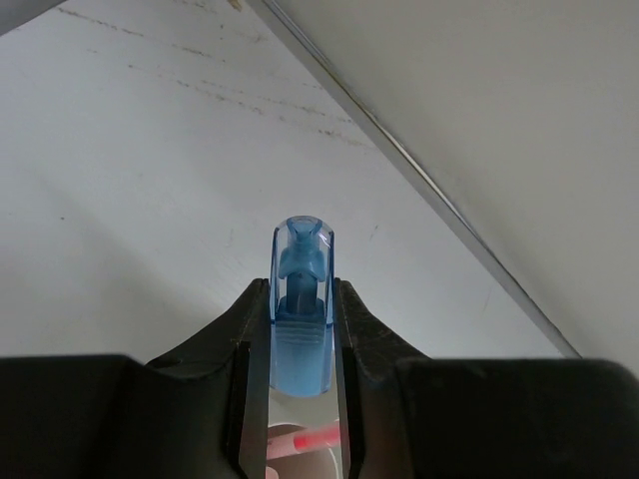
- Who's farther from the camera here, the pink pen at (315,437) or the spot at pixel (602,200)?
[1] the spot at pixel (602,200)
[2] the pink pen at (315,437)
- 1
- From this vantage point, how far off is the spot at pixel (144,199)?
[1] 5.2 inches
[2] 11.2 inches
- 2
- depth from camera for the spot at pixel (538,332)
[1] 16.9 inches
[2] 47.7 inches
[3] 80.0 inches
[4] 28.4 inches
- 1
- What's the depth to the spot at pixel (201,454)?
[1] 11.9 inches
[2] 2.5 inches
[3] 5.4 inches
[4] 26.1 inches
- 2
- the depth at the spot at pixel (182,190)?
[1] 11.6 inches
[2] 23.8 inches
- 1
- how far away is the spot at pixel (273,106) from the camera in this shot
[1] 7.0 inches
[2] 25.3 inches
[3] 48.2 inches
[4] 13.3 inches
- 4
